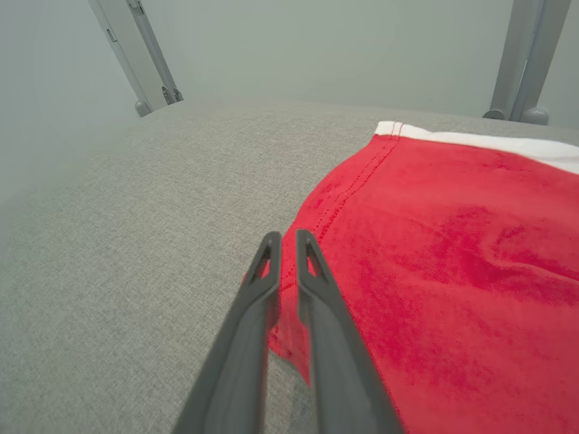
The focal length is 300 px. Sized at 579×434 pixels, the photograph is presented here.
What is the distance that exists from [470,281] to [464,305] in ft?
0.04

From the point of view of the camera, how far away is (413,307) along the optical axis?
11.1cm

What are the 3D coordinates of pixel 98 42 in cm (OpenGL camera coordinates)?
(-57.7, 52.9, -85.5)

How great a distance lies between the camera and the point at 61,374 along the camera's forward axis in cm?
17.2

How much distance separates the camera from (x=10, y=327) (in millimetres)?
211

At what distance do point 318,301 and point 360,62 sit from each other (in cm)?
66.8

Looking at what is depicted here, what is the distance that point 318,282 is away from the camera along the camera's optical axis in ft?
0.25

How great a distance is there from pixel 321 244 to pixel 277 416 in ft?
0.26

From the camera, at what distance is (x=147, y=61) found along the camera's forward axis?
3.295ft

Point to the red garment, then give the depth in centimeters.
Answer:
(465, 270), 11.7 centimeters

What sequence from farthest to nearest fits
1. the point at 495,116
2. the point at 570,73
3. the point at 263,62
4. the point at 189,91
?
the point at 189,91
the point at 263,62
the point at 495,116
the point at 570,73

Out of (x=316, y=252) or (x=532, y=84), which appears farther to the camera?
(x=532, y=84)

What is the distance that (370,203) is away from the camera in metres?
0.15

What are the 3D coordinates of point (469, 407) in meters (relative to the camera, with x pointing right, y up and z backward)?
(0.054, -0.057, -0.089)

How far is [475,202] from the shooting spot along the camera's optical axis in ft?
0.43

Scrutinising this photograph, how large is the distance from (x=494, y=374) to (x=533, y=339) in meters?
0.02

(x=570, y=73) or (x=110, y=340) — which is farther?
(x=570, y=73)

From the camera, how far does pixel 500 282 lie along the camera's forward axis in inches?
4.42
